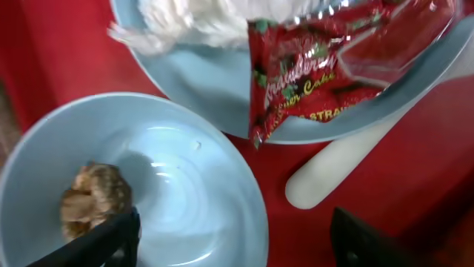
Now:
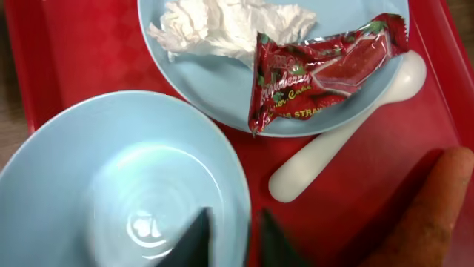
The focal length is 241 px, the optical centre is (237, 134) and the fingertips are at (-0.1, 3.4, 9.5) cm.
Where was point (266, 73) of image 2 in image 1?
[270, 65]
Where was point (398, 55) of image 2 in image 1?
[470, 16]
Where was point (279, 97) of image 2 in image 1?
[291, 92]
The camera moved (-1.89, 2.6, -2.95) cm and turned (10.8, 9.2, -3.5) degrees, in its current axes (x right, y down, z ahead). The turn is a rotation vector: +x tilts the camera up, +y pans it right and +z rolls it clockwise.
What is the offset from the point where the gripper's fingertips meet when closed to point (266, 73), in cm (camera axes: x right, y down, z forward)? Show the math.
Same point in image 1: (270, 65)
Lens distortion: small
With the camera's turn undone = (270, 65) rotated by (-10.8, -9.2, 3.5) degrees = (233, 114)
Shift in y = 114 − 73 = 41 px
Pixels from centre = 114 − 134 = -20 px
Depth = (focal length × move down − pixels from centre × move ahead) / shift = (241 × 2.6 − (-20) × (-2.95)) / 41 = (626.6 − 59) / 41 = 567.6 / 41 = 13.8 cm
Right of the camera = (x − centre x) × depth / focal length = (266 − 237) × 13.8 / 241 = 1.7 cm
Down from the camera = (y − centre y) × depth / focal length = (73 − 134) × 13.8 / 241 = -3.5 cm
From the fingertips = (right, down, depth) − fingertips = (1.7, -3.5, 13.8) − (-0.1, 3.4, 9.5) = (1.8, -6.9, 4.3) cm
Would the fingertips close on that exact spot? no
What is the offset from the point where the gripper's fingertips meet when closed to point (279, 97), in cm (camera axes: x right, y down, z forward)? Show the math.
Same point in image 1: (291, 92)
Lens distortion: small
With the camera's turn undone = (291, 92) rotated by (-10.8, -9.2, 3.5) degrees = (252, 140)
Shift in y = 140 − 97 = 43 px
Pixels from centre = 140 − 134 = 6 px
Depth = (focal length × move down − pixels from centre × move ahead) / shift = (241 × 2.6 − 6 × (-2.95)) / 43 = (626.6 − (-17.7)) / 43 = 644.3 / 43 = 15.0 cm
Right of the camera = (x − centre x) × depth / focal length = (279 − 237) × 15.0 / 241 = 2.6 cm
Down from the camera = (y − centre y) × depth / focal length = (97 − 134) × 15.0 / 241 = -2.3 cm
From the fingertips = (right, down, depth) − fingertips = (2.6, -2.3, 15.0) − (-0.1, 3.4, 9.5) = (2.7, -5.7, 5.5) cm
Would the fingertips close on that exact spot? no
